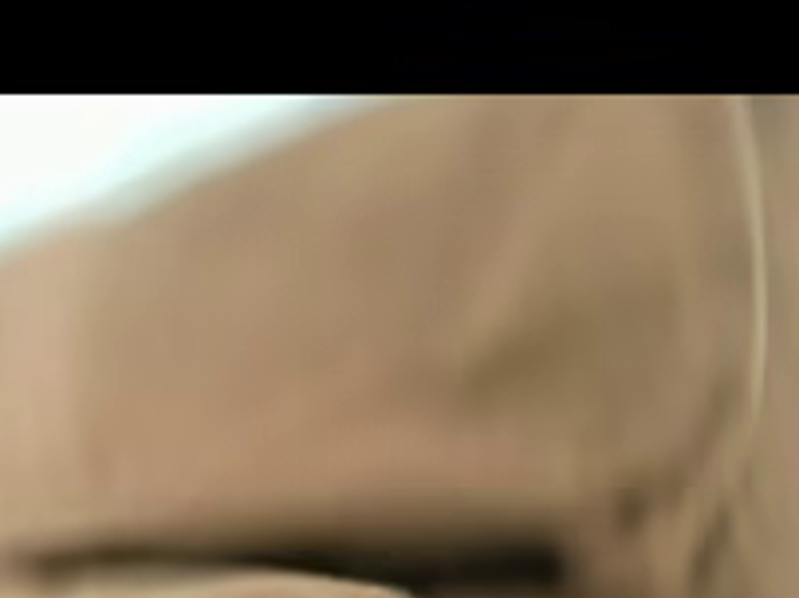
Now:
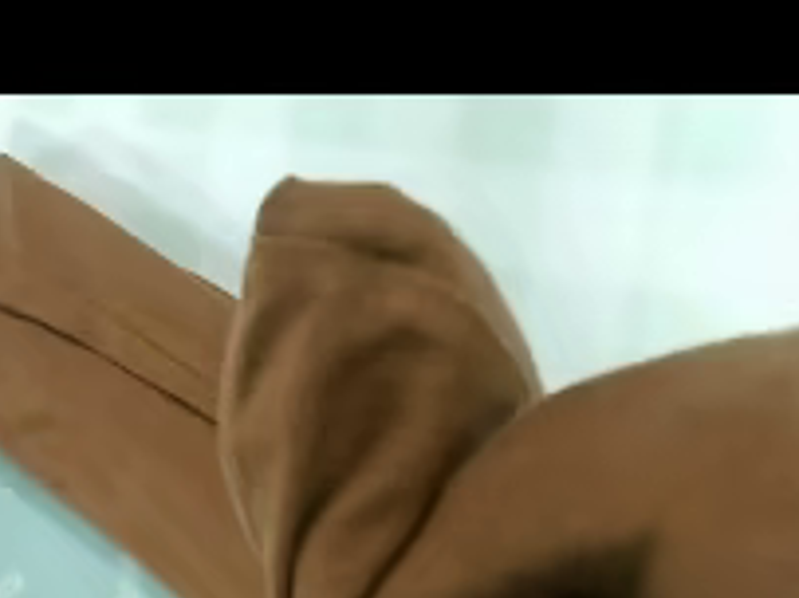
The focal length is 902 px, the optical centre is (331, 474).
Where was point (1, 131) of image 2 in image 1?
out of view
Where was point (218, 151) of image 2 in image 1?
out of view
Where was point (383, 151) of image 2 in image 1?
out of view
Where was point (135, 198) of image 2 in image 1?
out of view
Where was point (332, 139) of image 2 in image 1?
out of view
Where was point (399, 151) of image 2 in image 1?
out of view
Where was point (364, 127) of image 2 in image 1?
out of view
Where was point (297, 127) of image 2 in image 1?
out of view
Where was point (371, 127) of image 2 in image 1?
out of view
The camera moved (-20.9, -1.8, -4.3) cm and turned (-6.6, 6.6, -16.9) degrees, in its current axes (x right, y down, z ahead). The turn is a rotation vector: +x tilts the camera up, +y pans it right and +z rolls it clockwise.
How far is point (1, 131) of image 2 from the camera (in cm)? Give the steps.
Same point in image 1: out of view, so can't triangulate
Depth ≈ 45.0 cm
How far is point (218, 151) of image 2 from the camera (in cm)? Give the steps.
Same point in image 1: out of view, so can't triangulate
Depth ≈ 40.8 cm
